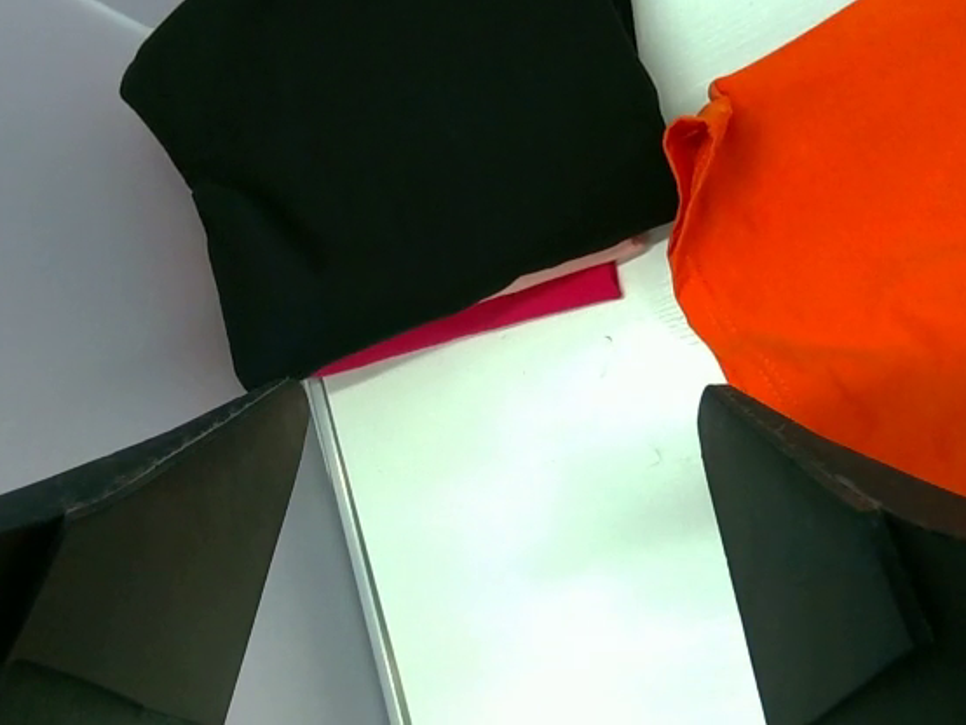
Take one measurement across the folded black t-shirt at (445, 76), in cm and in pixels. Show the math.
Actual size ≈ 26.9 cm
Endpoints: (188, 183), (629, 1)
Size in the image = √((629 − 188)² + (183 − 1)²) = 477 px
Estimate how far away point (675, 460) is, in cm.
34.0
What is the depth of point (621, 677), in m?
0.346
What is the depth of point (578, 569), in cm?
36.0
